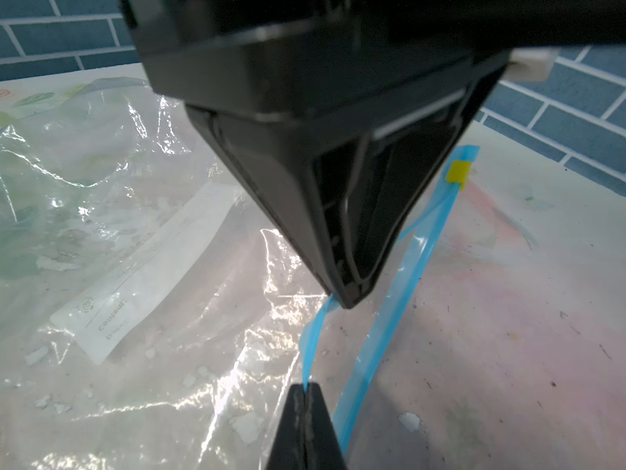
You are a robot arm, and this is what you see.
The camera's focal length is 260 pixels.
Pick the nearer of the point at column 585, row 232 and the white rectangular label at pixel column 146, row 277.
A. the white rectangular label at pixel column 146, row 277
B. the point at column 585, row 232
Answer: A
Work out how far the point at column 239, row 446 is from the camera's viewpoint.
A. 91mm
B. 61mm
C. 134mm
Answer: C
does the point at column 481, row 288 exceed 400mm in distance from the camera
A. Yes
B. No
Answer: B
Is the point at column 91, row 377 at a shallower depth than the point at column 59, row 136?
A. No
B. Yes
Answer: B
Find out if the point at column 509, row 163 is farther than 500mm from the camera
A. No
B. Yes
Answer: A
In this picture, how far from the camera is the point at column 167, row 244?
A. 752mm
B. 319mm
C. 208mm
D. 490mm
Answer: C
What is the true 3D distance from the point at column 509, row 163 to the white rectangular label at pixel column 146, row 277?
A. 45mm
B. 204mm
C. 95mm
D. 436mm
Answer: D
